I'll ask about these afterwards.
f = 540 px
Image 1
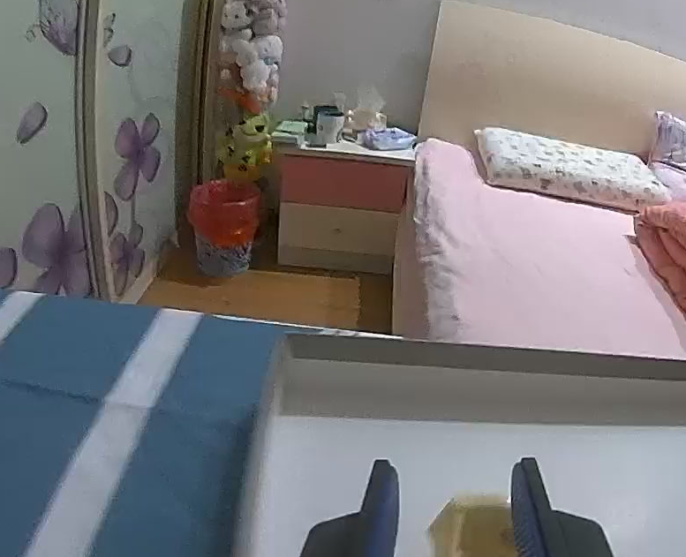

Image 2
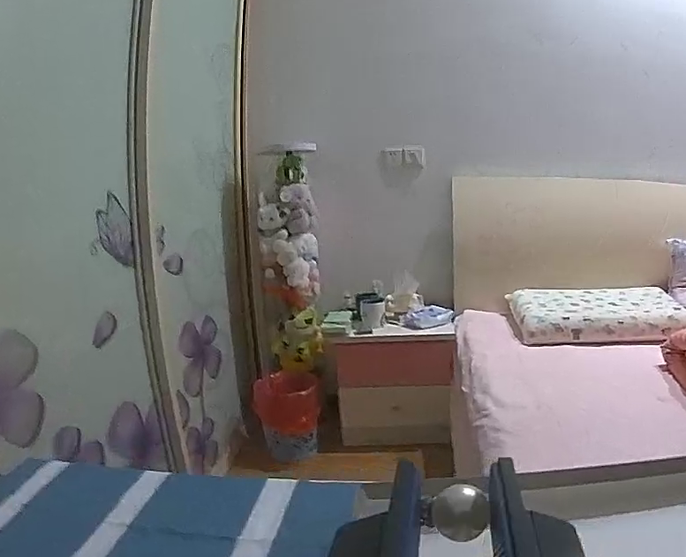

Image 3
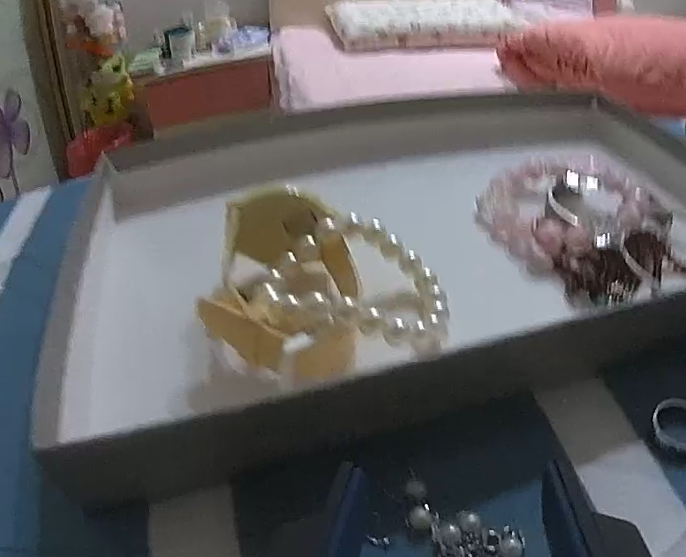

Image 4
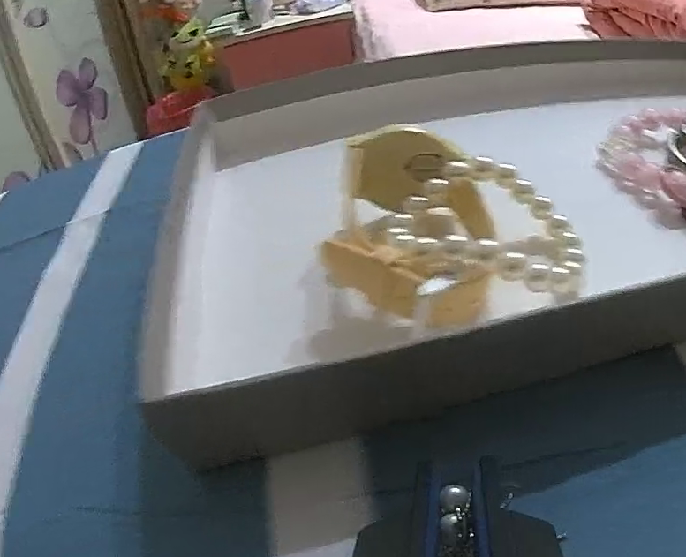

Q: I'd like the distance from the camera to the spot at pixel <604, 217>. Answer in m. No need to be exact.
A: 0.2 metres
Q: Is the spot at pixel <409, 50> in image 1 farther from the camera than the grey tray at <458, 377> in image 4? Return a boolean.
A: true
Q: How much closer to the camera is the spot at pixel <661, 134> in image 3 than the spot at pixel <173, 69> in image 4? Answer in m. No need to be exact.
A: 1.6 metres
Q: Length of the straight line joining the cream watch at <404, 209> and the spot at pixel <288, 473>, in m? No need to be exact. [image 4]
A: 0.1 metres
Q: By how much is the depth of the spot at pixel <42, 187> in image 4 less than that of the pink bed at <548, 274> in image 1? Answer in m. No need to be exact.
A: 0.8 metres
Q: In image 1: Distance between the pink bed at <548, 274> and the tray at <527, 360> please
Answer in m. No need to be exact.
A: 0.9 metres
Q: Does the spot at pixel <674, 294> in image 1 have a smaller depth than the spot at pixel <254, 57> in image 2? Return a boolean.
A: true
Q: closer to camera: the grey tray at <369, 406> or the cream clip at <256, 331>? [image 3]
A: the grey tray
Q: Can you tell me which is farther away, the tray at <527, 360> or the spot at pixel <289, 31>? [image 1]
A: the spot at pixel <289, 31>
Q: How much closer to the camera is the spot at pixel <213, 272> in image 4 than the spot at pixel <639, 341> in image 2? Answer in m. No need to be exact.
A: 1.4 metres
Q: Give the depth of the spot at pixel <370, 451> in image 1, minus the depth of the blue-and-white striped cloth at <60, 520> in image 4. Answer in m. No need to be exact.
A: 0.1 metres
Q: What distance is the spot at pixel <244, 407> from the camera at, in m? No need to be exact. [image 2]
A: 2.2 metres
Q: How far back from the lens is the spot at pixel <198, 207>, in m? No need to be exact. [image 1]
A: 1.8 metres
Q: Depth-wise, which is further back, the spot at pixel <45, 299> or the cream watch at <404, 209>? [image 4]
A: the spot at pixel <45, 299>
